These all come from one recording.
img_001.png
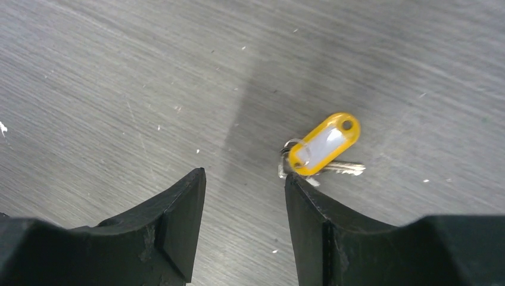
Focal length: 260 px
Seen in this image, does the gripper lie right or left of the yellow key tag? left
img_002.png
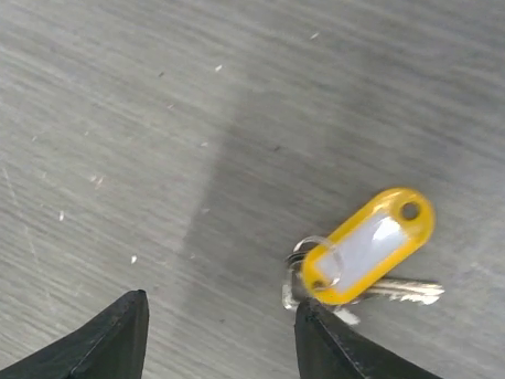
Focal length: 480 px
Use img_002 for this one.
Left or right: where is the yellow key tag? right
